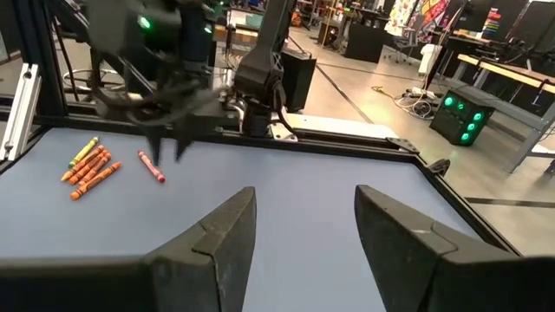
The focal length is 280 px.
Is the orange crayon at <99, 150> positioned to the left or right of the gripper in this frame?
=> left
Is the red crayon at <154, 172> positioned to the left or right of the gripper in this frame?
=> left
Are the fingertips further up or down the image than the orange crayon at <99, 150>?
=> down
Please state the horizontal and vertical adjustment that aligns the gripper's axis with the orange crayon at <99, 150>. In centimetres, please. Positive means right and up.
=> [-28.9, -9.3]
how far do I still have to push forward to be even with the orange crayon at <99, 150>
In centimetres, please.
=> 31.8
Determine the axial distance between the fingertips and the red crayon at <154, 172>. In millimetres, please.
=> 298
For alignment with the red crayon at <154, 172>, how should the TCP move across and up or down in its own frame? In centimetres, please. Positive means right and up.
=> [-19.7, -12.1]
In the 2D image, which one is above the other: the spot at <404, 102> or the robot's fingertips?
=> the spot at <404, 102>
